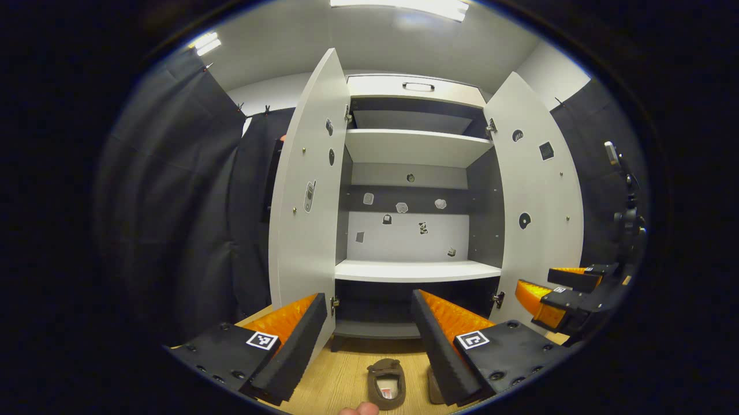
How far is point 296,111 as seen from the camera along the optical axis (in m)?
0.230

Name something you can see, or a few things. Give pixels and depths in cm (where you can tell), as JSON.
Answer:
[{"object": "shoe cabinet", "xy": [413, 270], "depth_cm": 52.6}, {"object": "brown shoe", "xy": [387, 384]}]

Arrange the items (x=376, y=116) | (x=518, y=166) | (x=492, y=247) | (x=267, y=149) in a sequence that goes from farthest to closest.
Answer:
(x=267, y=149), (x=376, y=116), (x=492, y=247), (x=518, y=166)

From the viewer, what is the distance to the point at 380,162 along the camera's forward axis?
76.8cm

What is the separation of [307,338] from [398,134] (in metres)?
0.586

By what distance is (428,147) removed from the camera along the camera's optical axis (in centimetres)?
58.7

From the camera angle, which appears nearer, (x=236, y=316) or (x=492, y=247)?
(x=492, y=247)

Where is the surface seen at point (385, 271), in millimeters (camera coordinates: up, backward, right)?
(-198, -505, 52)

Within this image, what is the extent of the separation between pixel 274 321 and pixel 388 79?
79.0 centimetres

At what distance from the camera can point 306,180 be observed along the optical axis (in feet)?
0.908

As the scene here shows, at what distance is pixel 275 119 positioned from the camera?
3.446 feet

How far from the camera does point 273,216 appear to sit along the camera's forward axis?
0.669ft

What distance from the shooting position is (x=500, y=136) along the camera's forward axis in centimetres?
40.4

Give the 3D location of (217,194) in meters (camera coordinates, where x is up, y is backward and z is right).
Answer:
(0.102, -0.745, -0.804)

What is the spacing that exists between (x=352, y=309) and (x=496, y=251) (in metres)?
0.545

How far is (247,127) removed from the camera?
977 millimetres

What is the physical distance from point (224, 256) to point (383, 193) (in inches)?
35.93

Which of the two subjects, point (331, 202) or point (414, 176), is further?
point (414, 176)
